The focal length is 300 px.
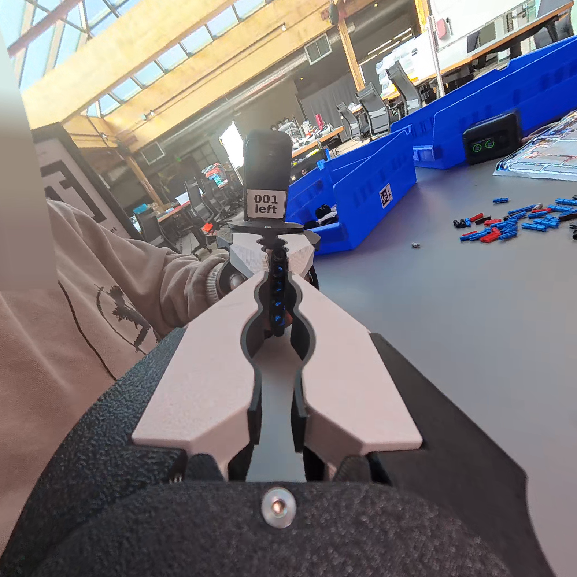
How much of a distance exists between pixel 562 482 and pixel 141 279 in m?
0.459

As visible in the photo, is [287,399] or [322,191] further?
[322,191]

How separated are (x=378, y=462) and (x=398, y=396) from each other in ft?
0.061

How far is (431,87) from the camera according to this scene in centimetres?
337.6

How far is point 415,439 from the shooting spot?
0.063 m

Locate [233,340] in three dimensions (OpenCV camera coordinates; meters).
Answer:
(-0.017, 0.016, 0.089)

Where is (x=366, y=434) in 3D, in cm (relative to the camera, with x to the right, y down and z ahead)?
(1.7, 3.2, 6.4)

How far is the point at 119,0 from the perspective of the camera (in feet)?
16.654

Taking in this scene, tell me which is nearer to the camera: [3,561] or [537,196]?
[3,561]

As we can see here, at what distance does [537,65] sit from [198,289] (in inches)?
25.77

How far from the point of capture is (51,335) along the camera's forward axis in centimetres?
24.6

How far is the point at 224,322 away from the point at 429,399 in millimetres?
63

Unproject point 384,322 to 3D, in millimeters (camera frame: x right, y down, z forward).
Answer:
(91, 34, 282)

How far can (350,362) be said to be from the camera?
0.271ft

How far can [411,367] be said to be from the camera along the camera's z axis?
0.082m

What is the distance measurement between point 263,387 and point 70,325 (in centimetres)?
18.8

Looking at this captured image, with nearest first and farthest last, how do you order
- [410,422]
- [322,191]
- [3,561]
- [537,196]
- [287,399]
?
[3,561]
[410,422]
[287,399]
[537,196]
[322,191]

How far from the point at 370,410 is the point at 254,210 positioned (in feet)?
0.876

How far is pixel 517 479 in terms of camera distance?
0.456 feet

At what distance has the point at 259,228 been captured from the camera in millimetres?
269

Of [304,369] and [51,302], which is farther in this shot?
[51,302]

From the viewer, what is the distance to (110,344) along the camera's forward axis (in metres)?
0.282

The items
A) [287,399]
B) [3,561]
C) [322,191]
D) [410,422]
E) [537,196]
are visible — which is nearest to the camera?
[3,561]
